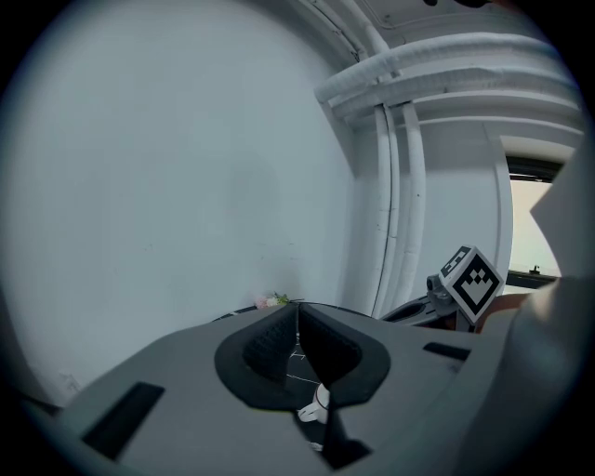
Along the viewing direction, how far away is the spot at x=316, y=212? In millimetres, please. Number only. 835
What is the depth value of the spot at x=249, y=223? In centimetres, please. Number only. 57.4
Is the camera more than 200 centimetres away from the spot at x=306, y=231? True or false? false
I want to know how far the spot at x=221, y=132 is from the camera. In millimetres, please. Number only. 440
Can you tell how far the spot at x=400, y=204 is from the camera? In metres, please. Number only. 0.711
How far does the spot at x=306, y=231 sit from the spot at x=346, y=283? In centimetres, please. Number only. 68.5
